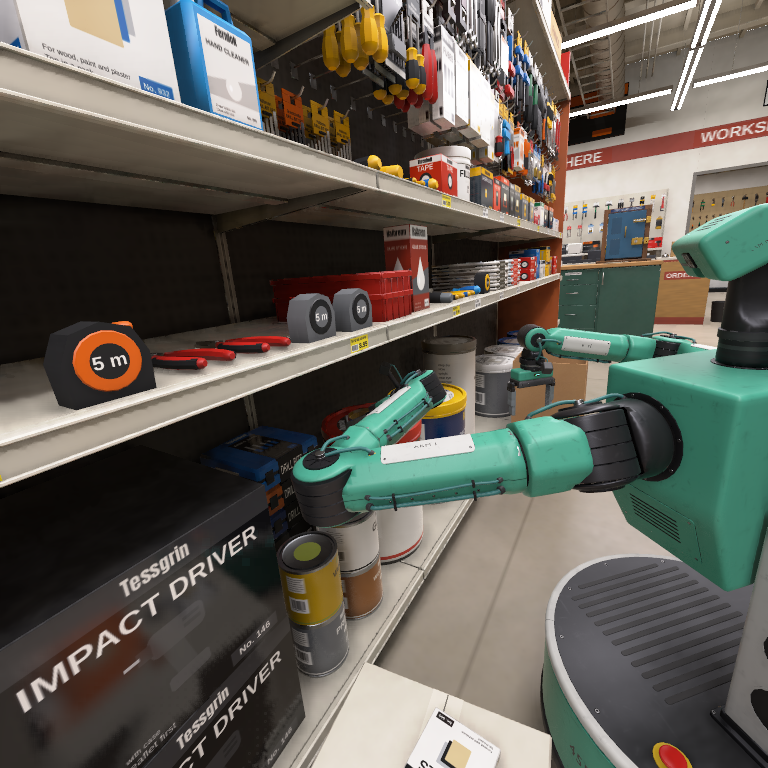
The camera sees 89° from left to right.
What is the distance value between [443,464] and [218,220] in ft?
2.551

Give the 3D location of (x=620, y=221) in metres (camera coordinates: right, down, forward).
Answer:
(2.461, -1.691, 4.037)

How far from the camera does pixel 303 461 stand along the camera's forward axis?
58.5 centimetres

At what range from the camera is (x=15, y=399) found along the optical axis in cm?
39.9

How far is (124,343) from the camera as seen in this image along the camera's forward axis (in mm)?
374

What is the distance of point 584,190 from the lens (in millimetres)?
7221

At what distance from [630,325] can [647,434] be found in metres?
4.045

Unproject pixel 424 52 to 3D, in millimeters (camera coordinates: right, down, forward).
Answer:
(92, -753, 881)

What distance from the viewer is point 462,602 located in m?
1.179

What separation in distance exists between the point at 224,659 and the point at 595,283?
14.464 feet

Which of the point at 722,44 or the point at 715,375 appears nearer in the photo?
the point at 715,375

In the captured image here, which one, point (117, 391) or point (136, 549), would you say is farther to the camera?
point (136, 549)

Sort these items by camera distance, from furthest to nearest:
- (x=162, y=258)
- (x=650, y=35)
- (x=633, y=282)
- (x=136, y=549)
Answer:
(x=650, y=35), (x=633, y=282), (x=162, y=258), (x=136, y=549)

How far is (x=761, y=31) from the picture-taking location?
221.70 inches

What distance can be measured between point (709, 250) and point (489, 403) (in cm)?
163.6

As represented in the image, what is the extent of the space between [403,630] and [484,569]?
0.354 m

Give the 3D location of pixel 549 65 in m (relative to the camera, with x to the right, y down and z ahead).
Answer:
(0.890, -1.712, 2.086)

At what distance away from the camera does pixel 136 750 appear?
0.461 metres

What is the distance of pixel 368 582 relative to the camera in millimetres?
932

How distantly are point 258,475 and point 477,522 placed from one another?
3.357 feet

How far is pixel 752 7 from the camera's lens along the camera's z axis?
16.663ft

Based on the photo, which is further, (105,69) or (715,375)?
(715,375)

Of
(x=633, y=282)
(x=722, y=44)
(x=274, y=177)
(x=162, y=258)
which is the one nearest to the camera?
(x=274, y=177)
